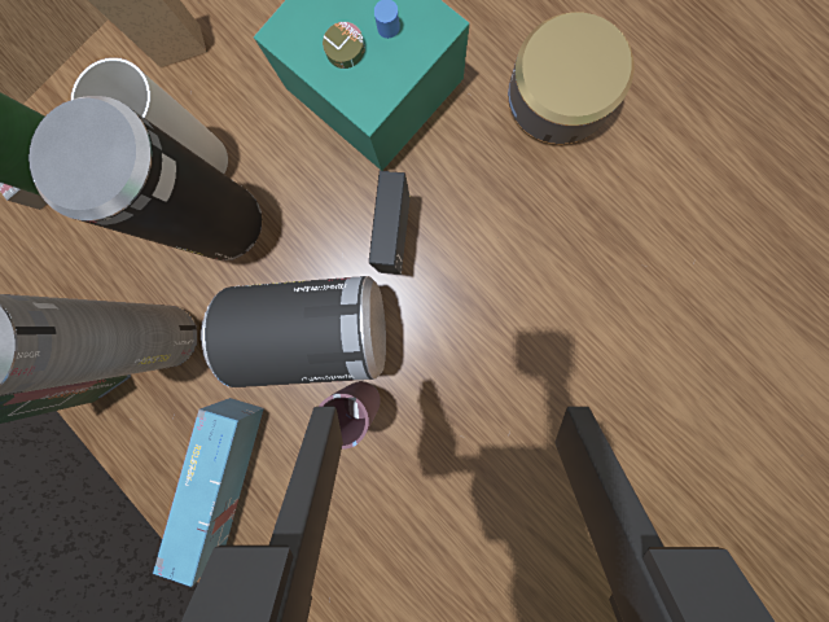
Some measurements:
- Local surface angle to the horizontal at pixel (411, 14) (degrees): 0°
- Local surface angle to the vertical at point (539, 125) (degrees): 0°
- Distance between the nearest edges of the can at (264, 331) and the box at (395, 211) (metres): 0.008 m
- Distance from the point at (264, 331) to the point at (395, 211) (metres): 0.117 m
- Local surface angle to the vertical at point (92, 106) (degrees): 90°
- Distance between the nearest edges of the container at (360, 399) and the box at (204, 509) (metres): 0.065 m
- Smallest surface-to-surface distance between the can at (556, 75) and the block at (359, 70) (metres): 0.038 m
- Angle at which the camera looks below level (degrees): 86°
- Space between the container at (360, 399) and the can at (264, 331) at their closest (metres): 0.005 m
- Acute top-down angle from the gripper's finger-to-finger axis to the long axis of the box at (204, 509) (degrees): 75°
